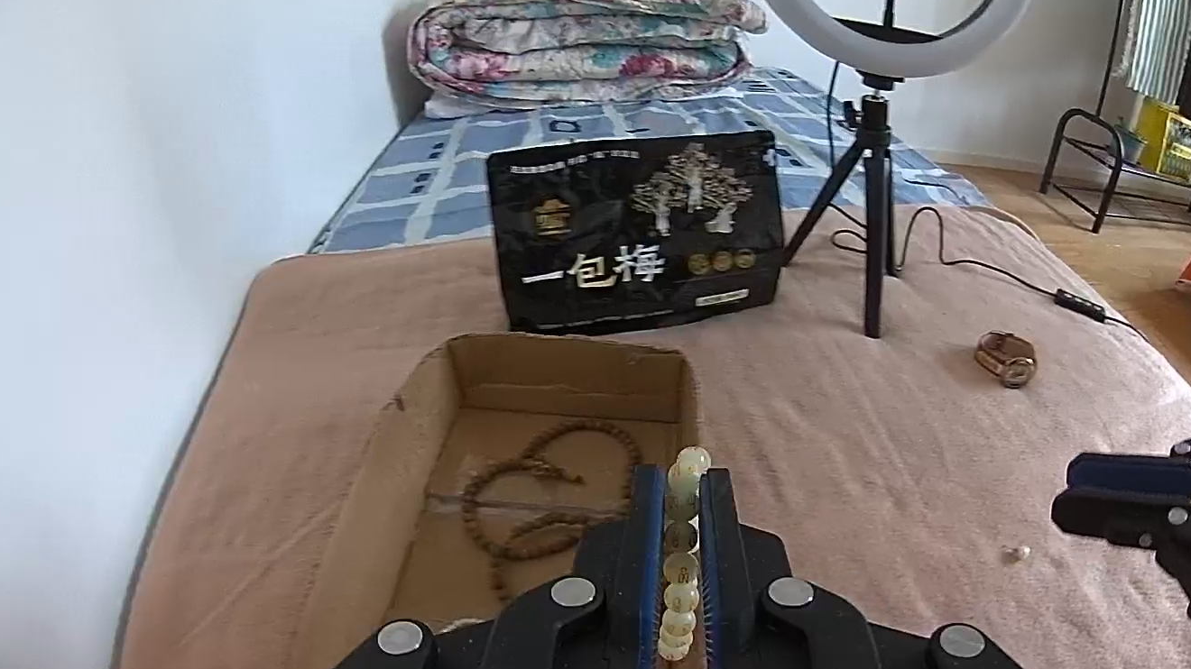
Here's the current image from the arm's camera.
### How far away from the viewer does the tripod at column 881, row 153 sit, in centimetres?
43.4 cm

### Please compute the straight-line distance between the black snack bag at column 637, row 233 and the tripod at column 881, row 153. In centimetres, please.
21.9 cm

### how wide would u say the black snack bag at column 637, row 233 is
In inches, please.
6.0 in

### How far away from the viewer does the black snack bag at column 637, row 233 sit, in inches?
17.1 in

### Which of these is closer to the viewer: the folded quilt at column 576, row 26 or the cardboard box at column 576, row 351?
The cardboard box

